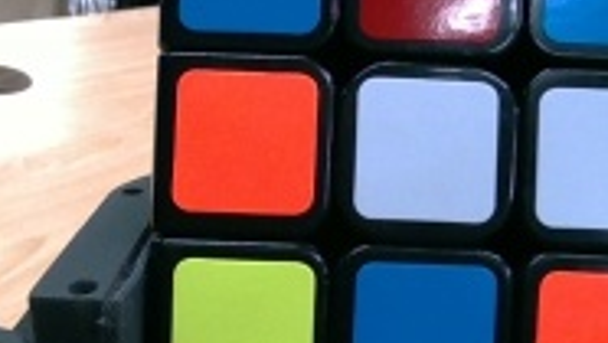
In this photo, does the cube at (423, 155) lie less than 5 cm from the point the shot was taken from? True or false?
False.

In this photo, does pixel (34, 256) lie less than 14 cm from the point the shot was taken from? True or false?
False.

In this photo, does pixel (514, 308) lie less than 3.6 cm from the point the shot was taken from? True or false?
False.

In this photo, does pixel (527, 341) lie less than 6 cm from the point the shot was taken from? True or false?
False.

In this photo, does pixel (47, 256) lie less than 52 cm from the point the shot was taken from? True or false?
True.

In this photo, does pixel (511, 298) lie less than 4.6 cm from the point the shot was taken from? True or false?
False.

